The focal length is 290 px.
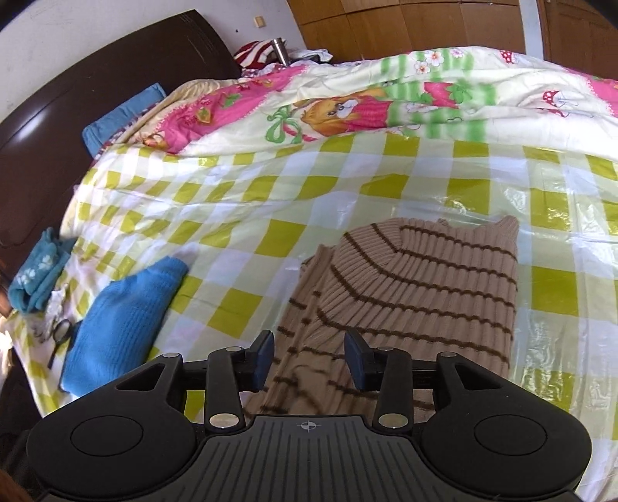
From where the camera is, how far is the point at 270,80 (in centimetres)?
104.2

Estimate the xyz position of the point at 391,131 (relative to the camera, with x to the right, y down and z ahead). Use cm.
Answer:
(13.7, -22.7, 43.1)

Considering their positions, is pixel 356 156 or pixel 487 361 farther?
pixel 356 156

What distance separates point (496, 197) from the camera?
29.1 cm

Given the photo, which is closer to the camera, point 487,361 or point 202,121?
point 487,361

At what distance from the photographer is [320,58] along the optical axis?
4.483 feet

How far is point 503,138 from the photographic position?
0.333 metres

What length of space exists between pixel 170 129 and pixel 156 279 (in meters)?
0.593

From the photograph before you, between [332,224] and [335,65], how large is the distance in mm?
964

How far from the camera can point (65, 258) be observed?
0.615 meters

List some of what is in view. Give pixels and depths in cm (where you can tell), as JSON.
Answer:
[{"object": "blue knit garment", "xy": [124, 317], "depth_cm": 32.4}, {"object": "sweater", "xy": [417, 294]}]

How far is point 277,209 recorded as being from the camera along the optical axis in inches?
16.23

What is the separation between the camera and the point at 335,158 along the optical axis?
449 millimetres

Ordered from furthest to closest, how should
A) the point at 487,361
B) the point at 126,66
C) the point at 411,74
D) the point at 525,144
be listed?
1. the point at 126,66
2. the point at 411,74
3. the point at 525,144
4. the point at 487,361

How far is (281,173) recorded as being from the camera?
0.480 m

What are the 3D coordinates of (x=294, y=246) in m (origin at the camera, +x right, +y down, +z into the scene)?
(-0.019, -0.026, 0.355)

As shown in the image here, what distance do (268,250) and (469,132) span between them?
1.176 feet

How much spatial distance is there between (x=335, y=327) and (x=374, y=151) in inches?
12.10
